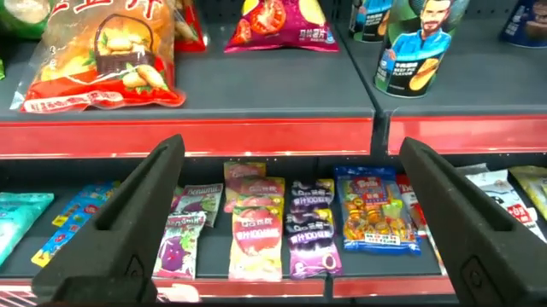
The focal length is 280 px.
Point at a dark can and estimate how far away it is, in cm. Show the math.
Location: (424, 20)
Edge pixels: (385, 36), (445, 51)
Apparent size = √((445 − 385)² + (51 − 36)²) = 62 px
Actual size ≈ 6.1 cm
Distance = focal length × actual size / apparent size = 280 × 6.1 / 62 = 27.5 cm
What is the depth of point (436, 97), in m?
0.310
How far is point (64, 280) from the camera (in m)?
0.061
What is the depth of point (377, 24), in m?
0.412
